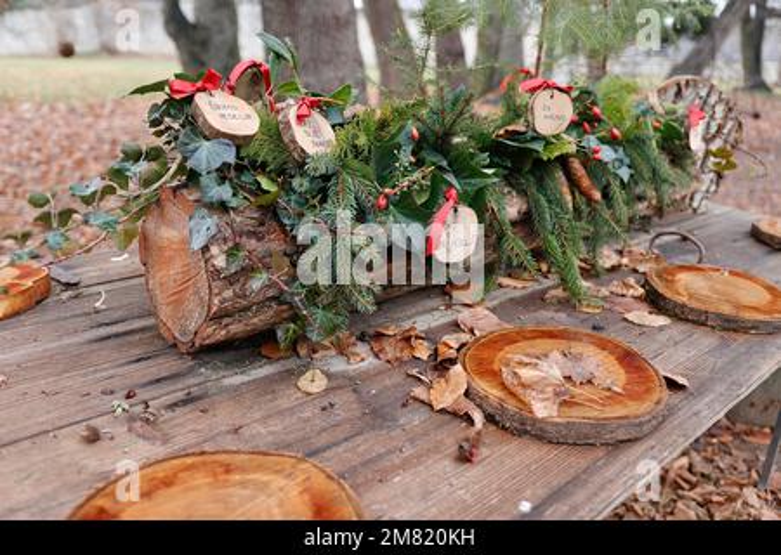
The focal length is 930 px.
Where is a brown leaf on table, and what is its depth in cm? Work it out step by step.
Pixel: (400, 346)
Edges: (370, 342), (431, 347)
Apparent span = sqrt((431 - 370)^2 + (347 - 342)^2) = 61 px
Physical span ≈ 6.7 cm
Distance from the camera = focal length * physical span / apparent span = 930 * 6.7 / 61 = 102.1 cm
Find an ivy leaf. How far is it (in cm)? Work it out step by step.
Pixel: (205, 151)
Edges: (177, 144), (235, 158)
Apparent span = sqrt((235 - 177)^2 + (158 - 144)^2) = 60 px
Physical span ≈ 5.8 cm
Distance from the camera = focal length * physical span / apparent span = 930 * 5.8 / 60 = 89.9 cm
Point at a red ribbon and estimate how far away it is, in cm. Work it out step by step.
Pixel: (441, 221)
Edges: (427, 255), (453, 188)
Apparent span = sqrt((453 - 427)^2 + (255 - 188)^2) = 72 px
Physical span ≈ 7.4 cm
Distance from the camera = focal length * physical span / apparent span = 930 * 7.4 / 72 = 95.6 cm
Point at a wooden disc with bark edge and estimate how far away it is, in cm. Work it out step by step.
Pixel: (229, 489)
Edges: (70, 517), (347, 489)
Apparent span = sqrt((347 - 70)^2 + (517 - 489)^2) = 278 px
Physical span ≈ 22.3 cm
Distance from the camera = focal length * physical span / apparent span = 930 * 22.3 / 278 = 74.6 cm
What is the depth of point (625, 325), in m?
1.110
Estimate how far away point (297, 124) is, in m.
0.951
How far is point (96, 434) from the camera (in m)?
0.835
